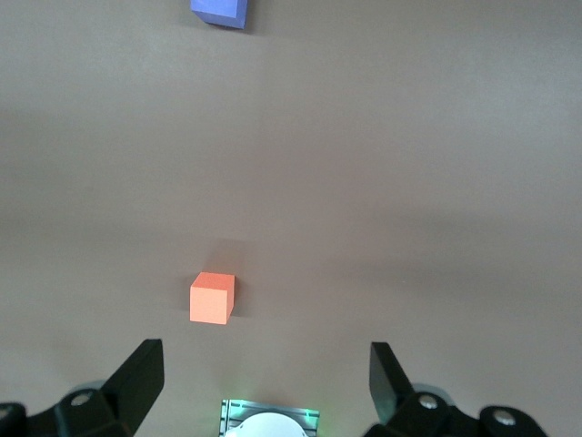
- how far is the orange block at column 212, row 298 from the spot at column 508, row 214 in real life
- The real-world distance between the spot at column 508, row 214 and the orange block at column 212, row 298 is approximately 19.7 inches.
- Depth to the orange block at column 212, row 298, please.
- The range from the camera to the orange block at column 212, row 298 is 22.3 inches.
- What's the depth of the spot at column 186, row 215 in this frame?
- The distance from the camera to the spot at column 186, row 215 is 23.2 inches.
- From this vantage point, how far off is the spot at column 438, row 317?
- Looking through the camera, the spot at column 438, row 317 is about 24.6 inches away.
